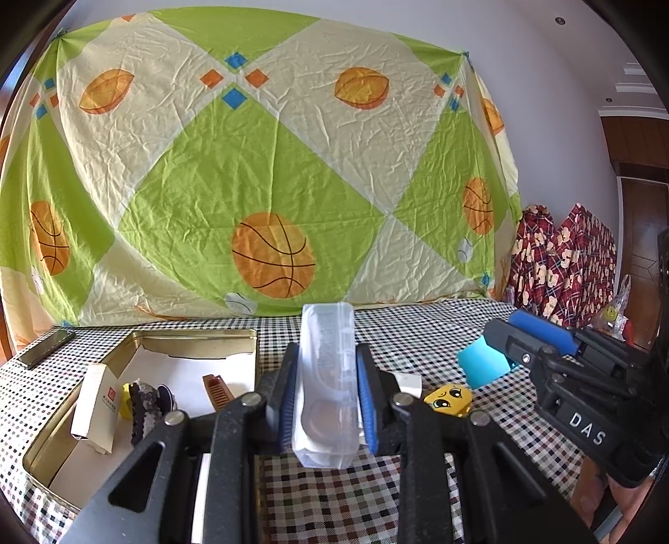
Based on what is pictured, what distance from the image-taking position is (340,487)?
0.505 feet

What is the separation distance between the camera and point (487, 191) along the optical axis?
0.584m

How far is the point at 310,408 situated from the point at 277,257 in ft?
1.273

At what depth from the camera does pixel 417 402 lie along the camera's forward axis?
2.98 inches

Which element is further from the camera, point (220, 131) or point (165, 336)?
point (220, 131)

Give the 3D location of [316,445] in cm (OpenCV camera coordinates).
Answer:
(-0.4, 6.1, 8.5)

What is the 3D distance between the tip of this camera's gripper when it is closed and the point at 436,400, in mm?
157

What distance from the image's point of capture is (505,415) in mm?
209

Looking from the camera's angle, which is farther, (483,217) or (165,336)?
(483,217)

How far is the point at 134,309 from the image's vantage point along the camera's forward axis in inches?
16.00

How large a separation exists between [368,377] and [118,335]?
1.660 ft

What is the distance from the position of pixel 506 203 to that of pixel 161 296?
3.264 feet

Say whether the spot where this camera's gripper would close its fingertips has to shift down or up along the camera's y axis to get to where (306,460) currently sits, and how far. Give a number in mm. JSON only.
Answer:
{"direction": "down", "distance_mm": 40}

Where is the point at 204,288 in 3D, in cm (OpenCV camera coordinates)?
(-23.1, 0.5, 44.2)

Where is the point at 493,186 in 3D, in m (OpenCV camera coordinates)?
(0.500, -0.299, 0.607)

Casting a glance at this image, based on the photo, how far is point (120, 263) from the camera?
0.375m

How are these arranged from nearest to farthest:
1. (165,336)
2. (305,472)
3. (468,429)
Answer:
(468,429), (305,472), (165,336)

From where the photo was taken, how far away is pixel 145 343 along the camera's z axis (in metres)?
0.302

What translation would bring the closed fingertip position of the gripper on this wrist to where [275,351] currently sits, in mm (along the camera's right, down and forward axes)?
(-79, 66, 250)

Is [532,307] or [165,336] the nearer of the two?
[165,336]

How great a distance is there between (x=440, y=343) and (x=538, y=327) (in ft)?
0.951

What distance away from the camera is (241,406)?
0.074 m

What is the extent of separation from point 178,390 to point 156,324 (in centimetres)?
25.6

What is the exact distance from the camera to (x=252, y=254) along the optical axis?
442 mm

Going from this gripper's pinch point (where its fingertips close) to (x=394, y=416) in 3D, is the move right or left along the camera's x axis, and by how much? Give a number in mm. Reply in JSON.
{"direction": "right", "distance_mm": 22}

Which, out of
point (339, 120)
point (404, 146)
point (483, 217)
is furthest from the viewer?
point (483, 217)

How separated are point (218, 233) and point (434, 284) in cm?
49.5
